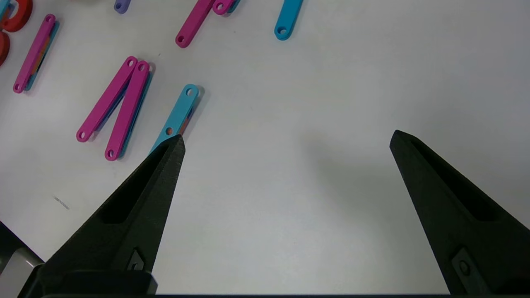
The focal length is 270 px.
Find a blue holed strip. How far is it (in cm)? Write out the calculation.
Pixel: (56, 26)
Edges: (26, 90), (58, 22)
Size in pixels = sqrt((58 - 26)^2 + (90 - 22)^2) = 75 px
Actual size ≈ 11.6 cm
Depth = focal length * actual size / size in pixels = 270 * 11.6 / 75 = 41.8 cm
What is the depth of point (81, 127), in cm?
34.7
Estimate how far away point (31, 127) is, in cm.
39.3
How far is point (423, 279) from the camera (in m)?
0.218
